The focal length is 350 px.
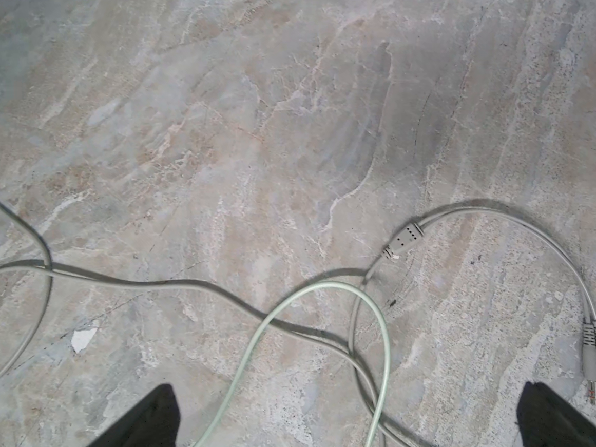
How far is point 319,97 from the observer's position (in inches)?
11.88

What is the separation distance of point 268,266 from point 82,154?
0.20 metres

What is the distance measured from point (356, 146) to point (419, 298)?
12.6cm

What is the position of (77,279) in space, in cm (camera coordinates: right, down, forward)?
(-17.3, 4.1, 31.0)

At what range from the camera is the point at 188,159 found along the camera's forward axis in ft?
1.03

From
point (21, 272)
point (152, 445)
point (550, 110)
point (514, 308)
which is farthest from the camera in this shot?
point (21, 272)

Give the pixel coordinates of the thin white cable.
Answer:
(139, 283)

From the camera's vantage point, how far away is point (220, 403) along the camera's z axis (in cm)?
26.8

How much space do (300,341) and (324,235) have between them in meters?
0.08

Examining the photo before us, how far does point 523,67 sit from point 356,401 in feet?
0.95

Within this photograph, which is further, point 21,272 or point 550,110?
point 21,272

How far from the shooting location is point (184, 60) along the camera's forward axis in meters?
0.34

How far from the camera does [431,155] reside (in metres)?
0.27

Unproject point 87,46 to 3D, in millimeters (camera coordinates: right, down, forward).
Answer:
(-199, -161, 360)

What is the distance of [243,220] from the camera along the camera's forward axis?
0.29 metres

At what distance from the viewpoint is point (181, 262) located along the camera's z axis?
0.30 m

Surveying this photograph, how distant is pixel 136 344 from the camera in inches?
11.45

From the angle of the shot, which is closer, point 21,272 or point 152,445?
point 152,445
